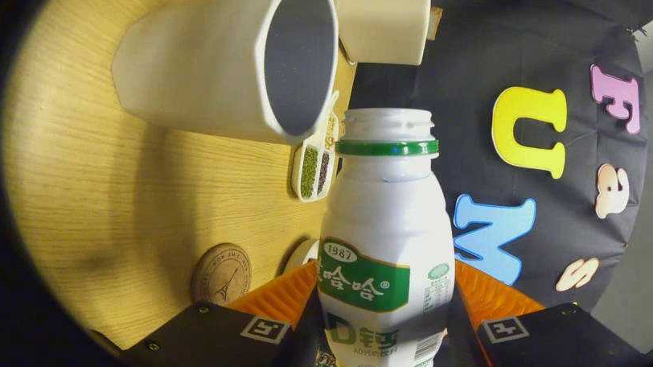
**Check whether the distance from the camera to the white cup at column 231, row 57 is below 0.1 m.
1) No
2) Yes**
2

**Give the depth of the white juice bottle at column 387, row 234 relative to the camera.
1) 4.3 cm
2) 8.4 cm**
2

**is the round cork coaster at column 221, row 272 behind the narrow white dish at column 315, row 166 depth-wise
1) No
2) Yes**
1

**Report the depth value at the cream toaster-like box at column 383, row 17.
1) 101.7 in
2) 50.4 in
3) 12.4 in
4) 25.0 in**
3

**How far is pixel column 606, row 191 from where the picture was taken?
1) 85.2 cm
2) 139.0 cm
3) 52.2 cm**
3

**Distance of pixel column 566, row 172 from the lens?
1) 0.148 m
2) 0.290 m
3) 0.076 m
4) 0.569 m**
4

